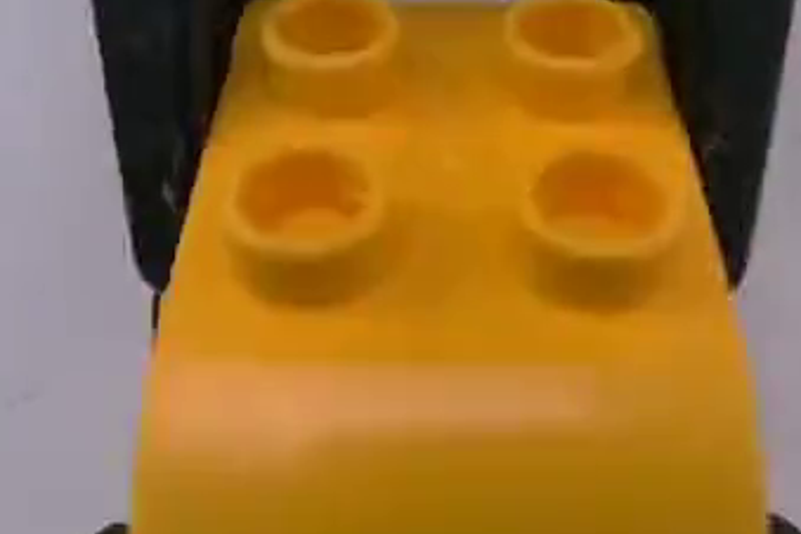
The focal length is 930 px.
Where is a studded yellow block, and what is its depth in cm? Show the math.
Location: (447, 530)
Edge pixels: (147, 393), (750, 393)
Span in the image = 750 − 147 = 603 px
Actual span ≈ 3.5 cm
Distance from the camera = focal length × actual span / span in the image = 930 × 3.5 / 603 = 5.4 cm
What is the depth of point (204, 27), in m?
0.07
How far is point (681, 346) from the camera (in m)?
0.06
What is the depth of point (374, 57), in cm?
6.6
